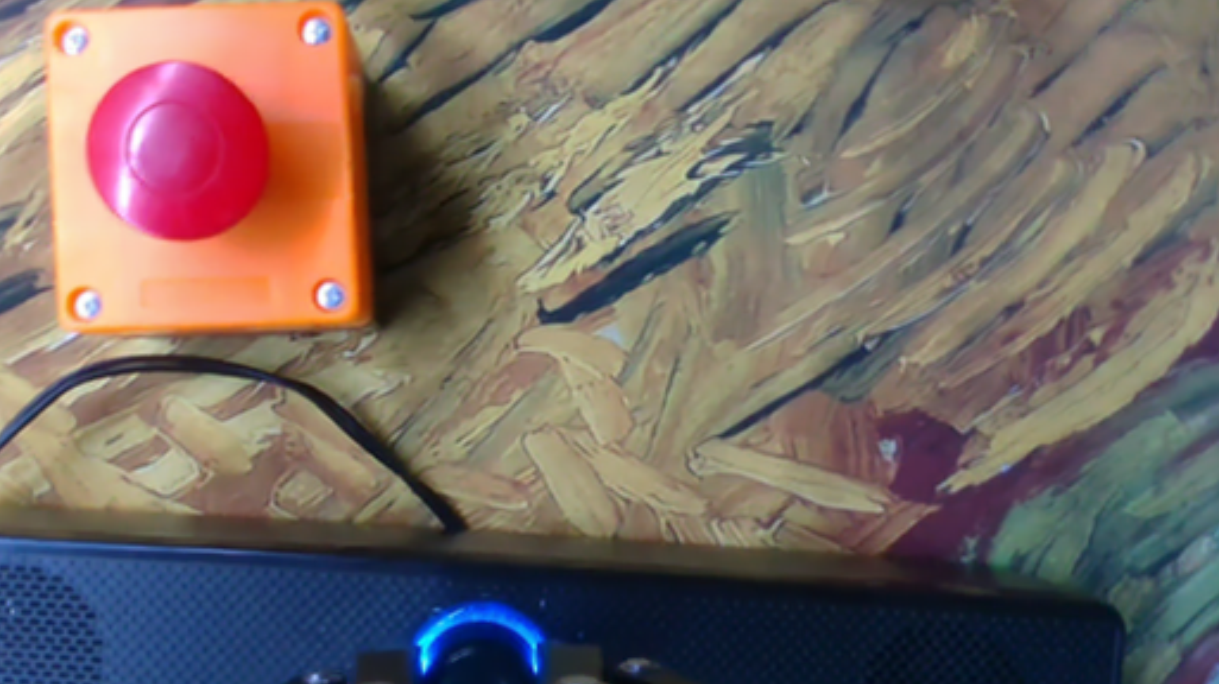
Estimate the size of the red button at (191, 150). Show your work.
Real size ≈ 3.9 cm
Opposite edges: (89, 150), (267, 150)
Size in pixels = 267 - 89 = 178 px
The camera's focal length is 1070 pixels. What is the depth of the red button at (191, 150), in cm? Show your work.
Distance from the camera = focal length × real size / size in pixels = 1070 × 3.9 / 178 = 23.4 cm
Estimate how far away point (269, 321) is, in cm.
26.1
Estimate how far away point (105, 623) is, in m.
0.27
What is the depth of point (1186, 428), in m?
0.32
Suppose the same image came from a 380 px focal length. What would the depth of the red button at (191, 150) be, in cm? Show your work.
Distance from the camera = focal length × real size / size in pixels = 380 × 3.9 / 178 = 8.3 cm
